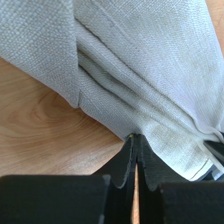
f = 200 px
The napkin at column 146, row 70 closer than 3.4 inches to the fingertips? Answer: yep
